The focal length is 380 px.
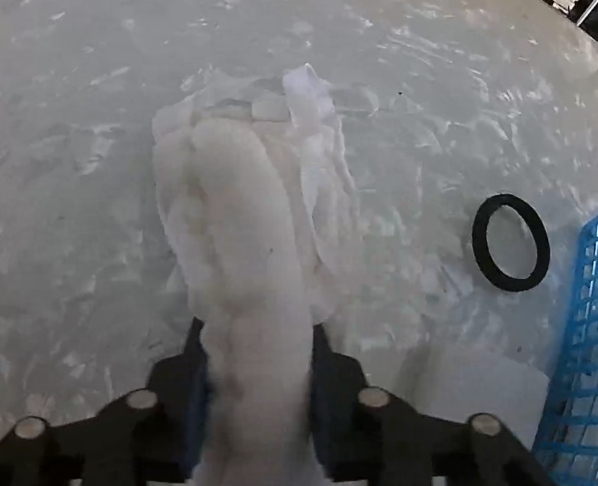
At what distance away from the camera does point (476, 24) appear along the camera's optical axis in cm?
16.8

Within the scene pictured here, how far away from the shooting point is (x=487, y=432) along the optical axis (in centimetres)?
6.8

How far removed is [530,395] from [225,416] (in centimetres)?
10.5

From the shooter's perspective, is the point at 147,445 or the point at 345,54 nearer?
the point at 147,445

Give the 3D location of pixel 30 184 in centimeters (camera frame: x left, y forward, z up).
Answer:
(8.7, 9.8, 1.9)

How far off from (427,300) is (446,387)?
2.8 cm

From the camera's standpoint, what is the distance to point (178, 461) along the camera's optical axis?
0.203 ft

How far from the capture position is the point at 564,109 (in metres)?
0.162

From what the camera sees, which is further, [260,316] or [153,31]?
[153,31]

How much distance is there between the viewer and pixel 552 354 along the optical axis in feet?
0.378

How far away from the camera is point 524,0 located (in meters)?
0.199

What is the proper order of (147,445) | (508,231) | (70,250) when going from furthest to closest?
(508,231) > (70,250) > (147,445)

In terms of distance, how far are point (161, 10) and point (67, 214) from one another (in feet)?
0.319

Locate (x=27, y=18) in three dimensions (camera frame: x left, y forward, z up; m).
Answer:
(0.125, 0.119, 0.107)

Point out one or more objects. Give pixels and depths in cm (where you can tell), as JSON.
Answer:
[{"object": "thin clear plastic wrap", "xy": [315, 133]}, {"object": "black ring", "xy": [511, 241]}, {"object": "grey marble table", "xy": [38, 71], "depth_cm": 11.1}]

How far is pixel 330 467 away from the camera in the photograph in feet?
0.228

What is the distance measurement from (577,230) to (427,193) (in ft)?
0.278

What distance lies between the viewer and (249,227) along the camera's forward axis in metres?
0.106
